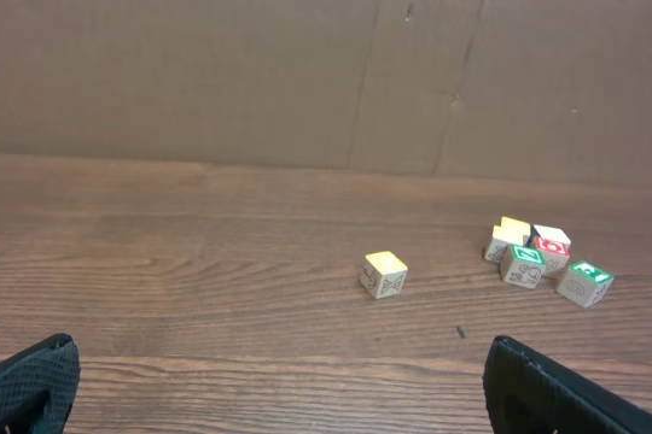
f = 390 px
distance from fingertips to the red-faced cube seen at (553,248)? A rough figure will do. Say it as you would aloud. Four hundred thirty-three millimetres
